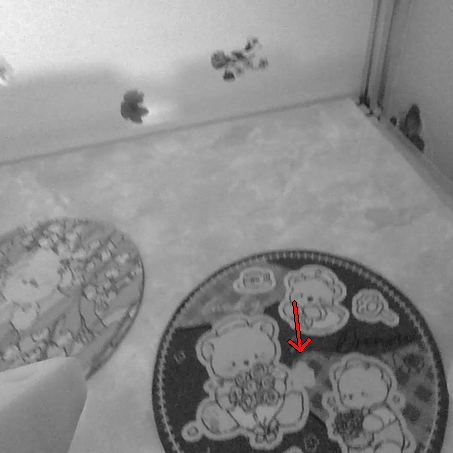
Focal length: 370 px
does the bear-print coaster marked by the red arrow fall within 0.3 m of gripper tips yes
